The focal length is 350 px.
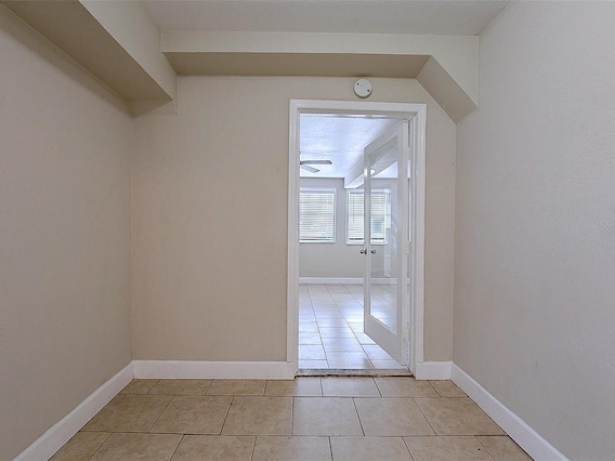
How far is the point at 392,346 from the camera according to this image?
3.05m

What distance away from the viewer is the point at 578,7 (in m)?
1.59

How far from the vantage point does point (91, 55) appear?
1869mm

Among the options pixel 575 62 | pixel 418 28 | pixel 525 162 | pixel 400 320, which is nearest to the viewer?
pixel 575 62

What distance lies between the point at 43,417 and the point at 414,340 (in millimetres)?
2380

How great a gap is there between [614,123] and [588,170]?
20cm

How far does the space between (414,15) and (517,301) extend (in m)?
1.79

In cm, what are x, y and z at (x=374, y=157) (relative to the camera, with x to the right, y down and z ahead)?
(67, -75, 363)

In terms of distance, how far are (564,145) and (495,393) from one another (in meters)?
1.48

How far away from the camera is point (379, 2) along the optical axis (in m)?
2.06

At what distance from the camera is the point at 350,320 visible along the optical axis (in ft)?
15.2

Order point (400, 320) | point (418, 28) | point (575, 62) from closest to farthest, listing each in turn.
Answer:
1. point (575, 62)
2. point (418, 28)
3. point (400, 320)

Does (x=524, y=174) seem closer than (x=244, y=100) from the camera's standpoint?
Yes

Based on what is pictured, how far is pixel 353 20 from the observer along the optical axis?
2217 millimetres

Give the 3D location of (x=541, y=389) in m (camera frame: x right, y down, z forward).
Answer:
(1.16, 0.79, 1.80)

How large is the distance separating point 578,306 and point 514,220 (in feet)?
1.93

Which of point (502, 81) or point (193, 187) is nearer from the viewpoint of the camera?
point (502, 81)

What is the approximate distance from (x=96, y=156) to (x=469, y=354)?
2.80 meters

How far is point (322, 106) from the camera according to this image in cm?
268

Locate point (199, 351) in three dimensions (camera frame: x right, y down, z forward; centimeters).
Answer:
(-83, 92, 266)

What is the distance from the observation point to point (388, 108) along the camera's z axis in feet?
8.91

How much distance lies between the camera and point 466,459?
181 centimetres
